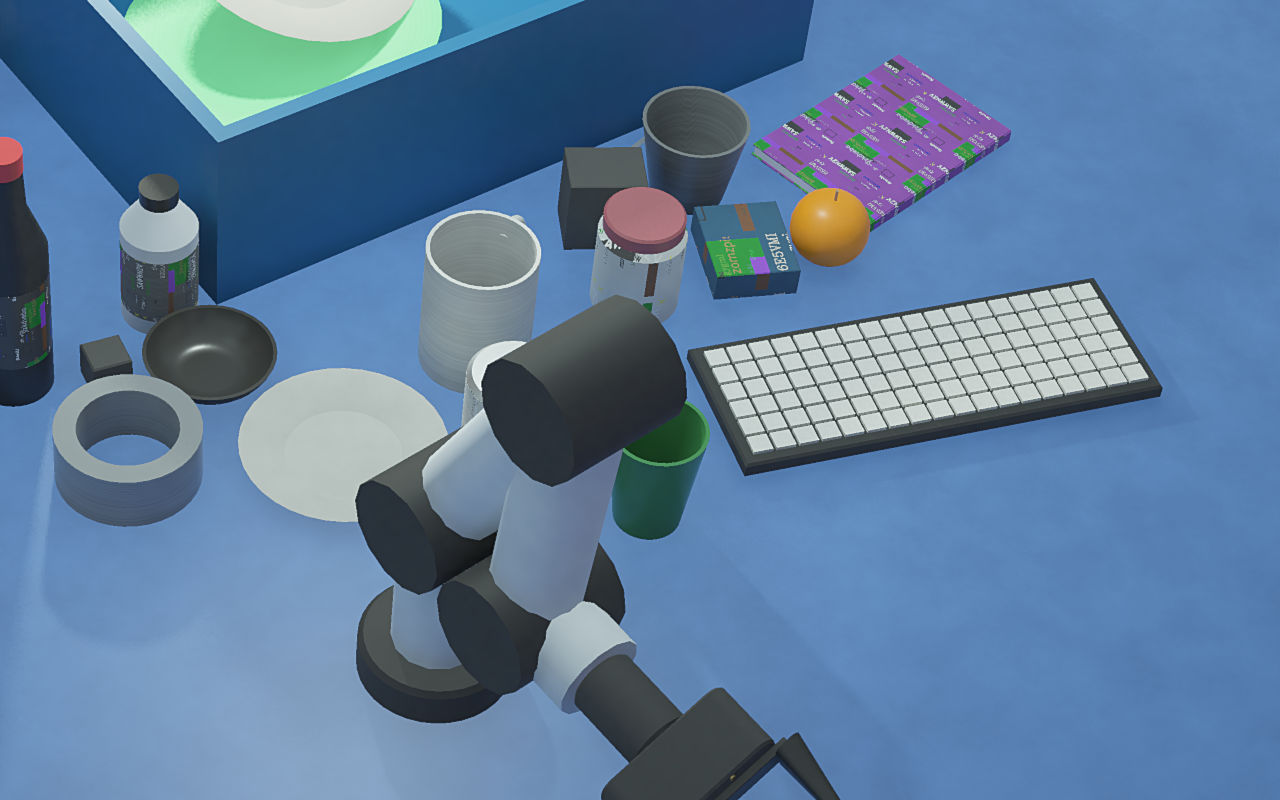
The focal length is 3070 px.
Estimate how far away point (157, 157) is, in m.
2.402
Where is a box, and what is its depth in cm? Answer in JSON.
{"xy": [594, 188], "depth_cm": 245.9}
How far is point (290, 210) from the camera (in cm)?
240.1
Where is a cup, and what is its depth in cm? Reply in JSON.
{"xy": [659, 475], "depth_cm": 223.0}
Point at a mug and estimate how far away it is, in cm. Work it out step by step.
Pixel: (475, 291)
Opposite edges: (422, 298), (534, 306)
Apparent size = sqrt((534 - 422)^2 + (306 - 298)^2) = 112 px
Physical size ≈ 8.5 cm
Depth = focal length * physical size / apparent size = 3070 * 8.5 / 112 = 233.0 cm
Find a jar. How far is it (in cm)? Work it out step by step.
Pixel: (641, 250)
Opposite edges: (596, 245), (683, 259)
Apparent size = sqrt((683 - 596)^2 + (259 - 245)^2) = 88 px
Physical size ≈ 6.9 cm
Depth = focal length * physical size / apparent size = 3070 * 6.9 / 88 = 240.7 cm
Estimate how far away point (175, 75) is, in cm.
234.5
